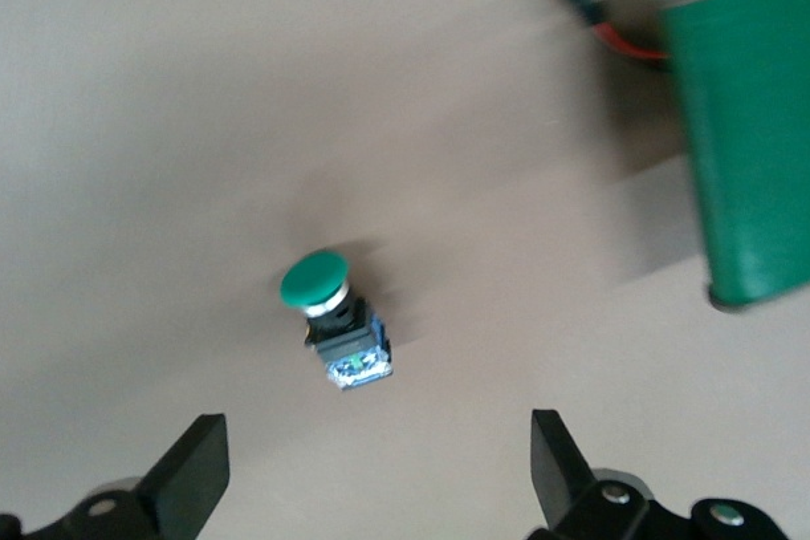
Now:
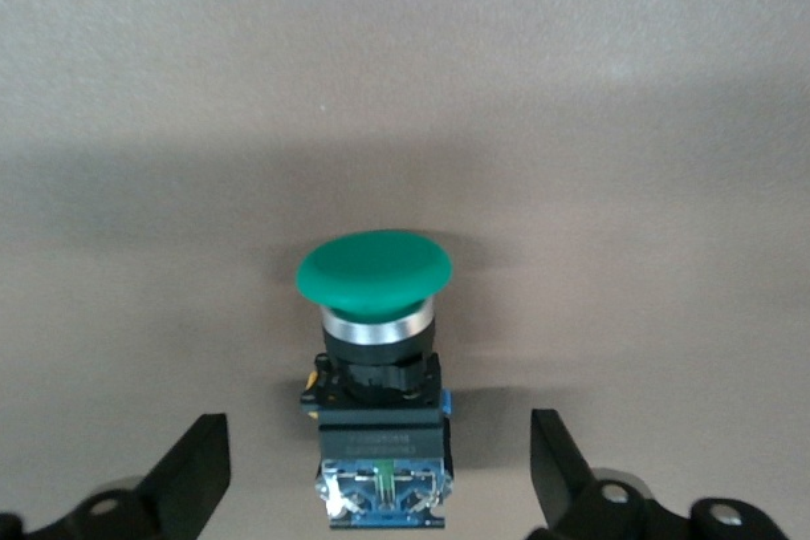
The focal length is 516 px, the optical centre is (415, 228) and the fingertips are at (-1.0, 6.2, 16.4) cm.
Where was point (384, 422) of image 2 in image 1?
[344, 340]
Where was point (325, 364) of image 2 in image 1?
[310, 326]
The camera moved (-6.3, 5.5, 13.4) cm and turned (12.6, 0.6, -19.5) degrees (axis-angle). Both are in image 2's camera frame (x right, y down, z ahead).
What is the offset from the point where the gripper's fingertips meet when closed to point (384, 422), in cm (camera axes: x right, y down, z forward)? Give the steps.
In image 1: (344, 340)
Lens distortion: small
With the camera's turn undone = (344, 340) rotated by (-12.6, -0.6, 19.5) degrees = (278, 430)
Disparity in x = 278 - 384 = -106 px
Pixels from centre = 278 - 415 = -137 px
Depth = (focal length * move right - pixels from centre * move ahead) / disparity = (516 * (-6.3) - (-137) * 13.4) / (-106) = (-3250.8 - (-1835.8)) / (-106) = -1415 / (-106) = 13.3 cm
Right of the camera = (x - centre x) * depth / focal length = (384 - 415) * 13.3 / 516 = -0.8 cm
Down from the camera = (y - centre y) * depth / focal length = (422 - 228) * 13.3 / 516 = 5.0 cm
From the fingertips = (right, down, depth) - fingertips = (-0.8, 5.0, 13.3) - (-1.0, 6.2, 16.4) = (0.2, -1.2, -3.1) cm
Is that point where the fingertips would close? maybe
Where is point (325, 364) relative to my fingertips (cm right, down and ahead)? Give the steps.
In image 1: (310, 326)
Lens distortion: small
With the camera's turn undone = (310, 326) rotated by (-12.6, -0.6, 19.5) degrees = (250, 403)
Disparity in x = 250 - 325 = -75 px
Pixels from centre = 250 - 415 = -165 px
Depth = (focal length * move right - pixels from centre * move ahead) / disparity = (516 * (-6.3) - (-165) * 13.4) / (-75) = (-3250.8 - (-2211)) / (-75) = -1039.8 / (-75) = 13.9 cm
Right of the camera = (x - centre x) * depth / focal length = (325 - 415) * 13.9 / 516 = -2.4 cm
Down from the camera = (y - centre y) * depth / focal length = (364 - 228) * 13.9 / 516 = 3.7 cm
From the fingertips = (right, down, depth) - fingertips = (-2.4, 3.7, 13.9) - (-1.0, 6.2, 16.4) = (-1.4, -2.5, -2.5) cm
Is that point where the fingertips would close? no
